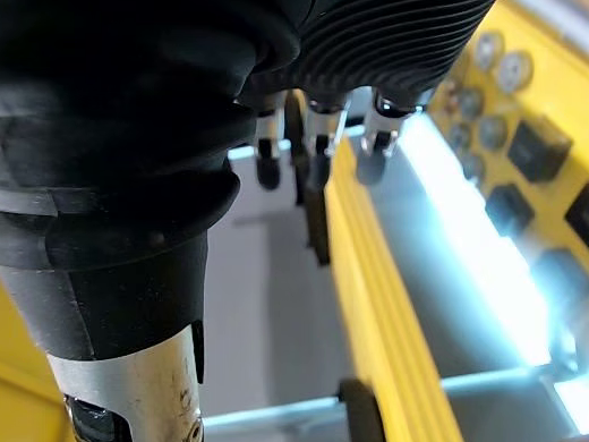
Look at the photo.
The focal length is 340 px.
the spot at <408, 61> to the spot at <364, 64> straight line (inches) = 0.4
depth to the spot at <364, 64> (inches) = 3.5
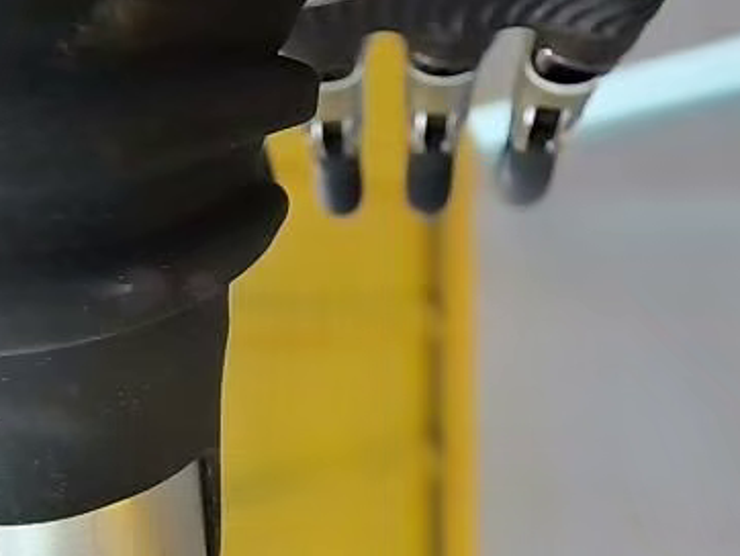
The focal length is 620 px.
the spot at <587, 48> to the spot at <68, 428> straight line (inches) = 3.8
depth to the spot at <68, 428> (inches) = 2.6
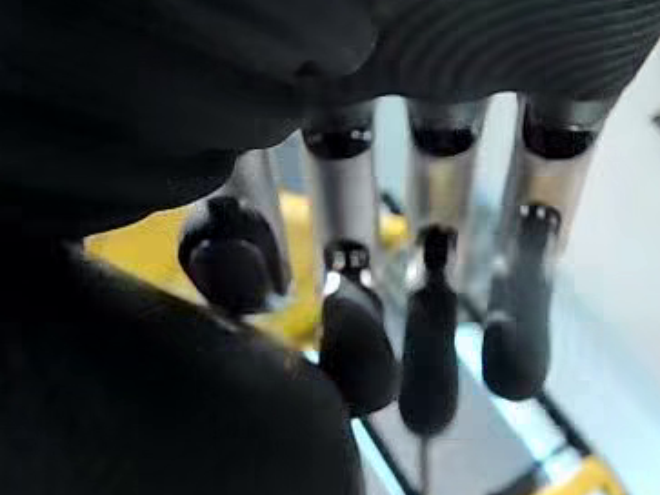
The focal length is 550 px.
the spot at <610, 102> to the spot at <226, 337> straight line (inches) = 2.9
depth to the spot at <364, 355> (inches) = 4.3
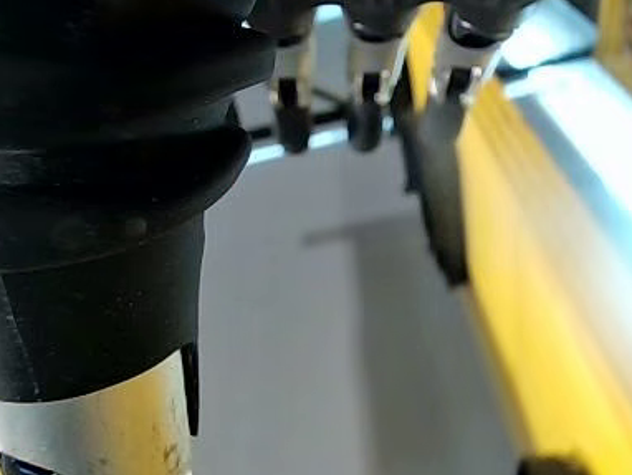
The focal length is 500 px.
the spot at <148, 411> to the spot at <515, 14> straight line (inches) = 4.2
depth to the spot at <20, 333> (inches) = 2.6
